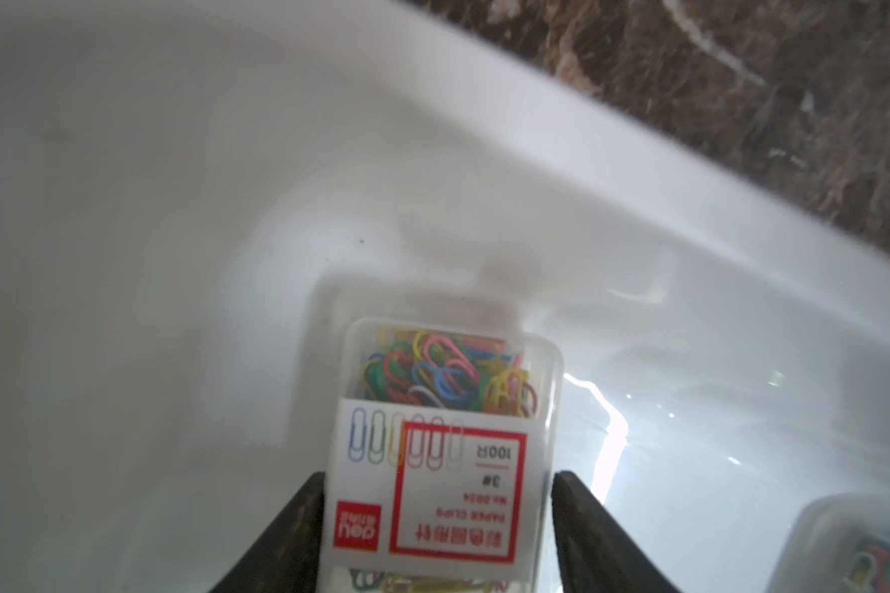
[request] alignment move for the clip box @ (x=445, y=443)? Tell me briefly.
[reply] Jog 0.0 inches to the right and 1.1 inches up.
